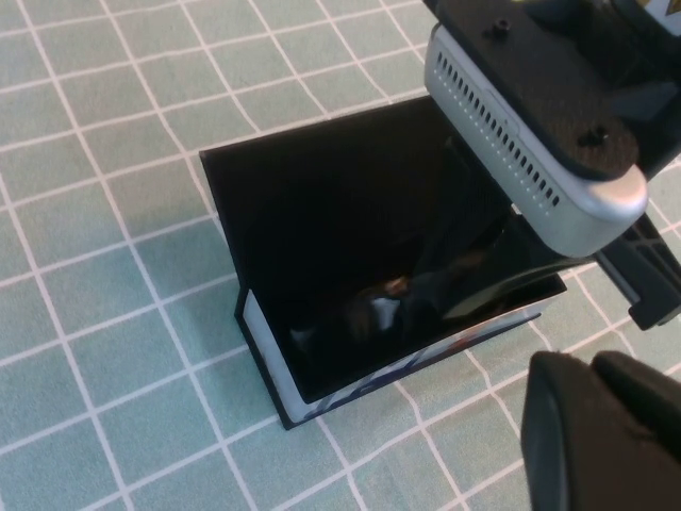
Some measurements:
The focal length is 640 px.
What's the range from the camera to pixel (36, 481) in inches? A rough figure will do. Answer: 11
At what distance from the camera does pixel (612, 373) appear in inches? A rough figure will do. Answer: 4
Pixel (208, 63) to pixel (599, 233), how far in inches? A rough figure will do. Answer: 13
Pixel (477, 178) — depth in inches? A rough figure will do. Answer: 9
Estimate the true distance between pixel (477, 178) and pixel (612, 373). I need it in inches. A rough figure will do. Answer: 6
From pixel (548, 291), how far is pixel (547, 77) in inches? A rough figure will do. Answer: 8
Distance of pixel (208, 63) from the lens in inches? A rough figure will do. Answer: 17
